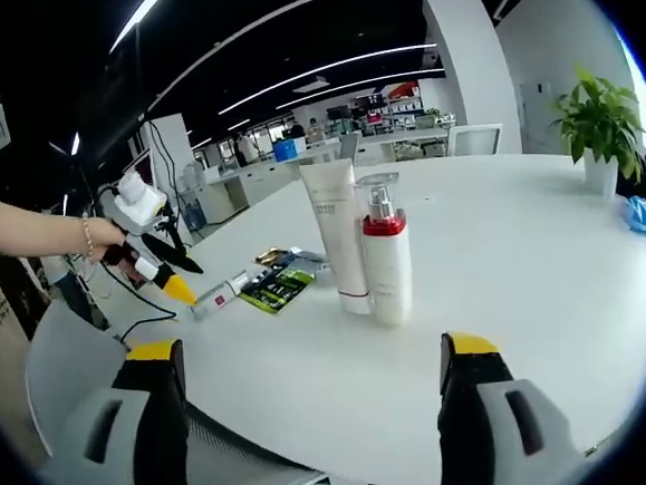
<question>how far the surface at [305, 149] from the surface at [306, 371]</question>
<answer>3362 mm</answer>
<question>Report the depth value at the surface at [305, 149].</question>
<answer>3229 mm</answer>
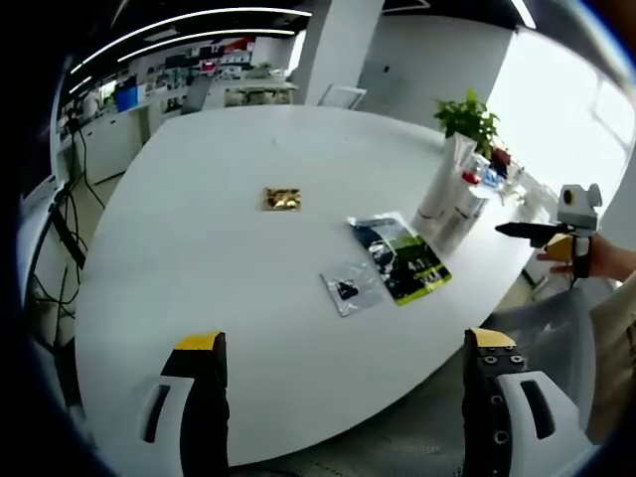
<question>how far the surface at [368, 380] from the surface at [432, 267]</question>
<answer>197 mm</answer>
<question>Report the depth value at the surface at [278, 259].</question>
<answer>255 mm</answer>
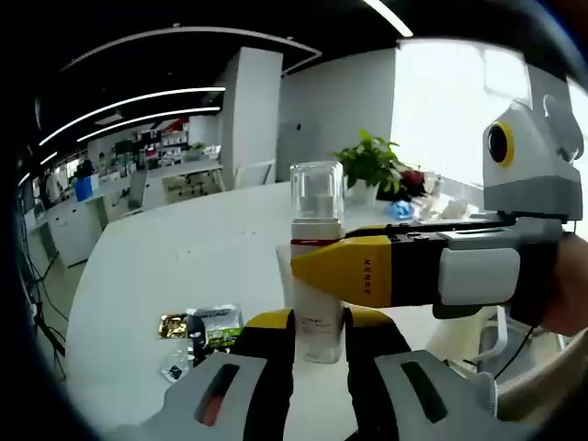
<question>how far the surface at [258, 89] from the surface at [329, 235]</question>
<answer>2927 mm</answer>
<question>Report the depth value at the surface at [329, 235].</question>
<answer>96 mm</answer>
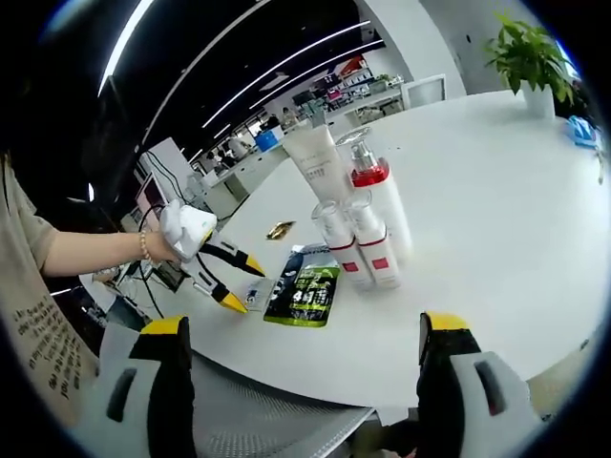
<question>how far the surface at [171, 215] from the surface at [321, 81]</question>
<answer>5264 mm</answer>
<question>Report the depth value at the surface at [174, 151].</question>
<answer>3758 mm</answer>
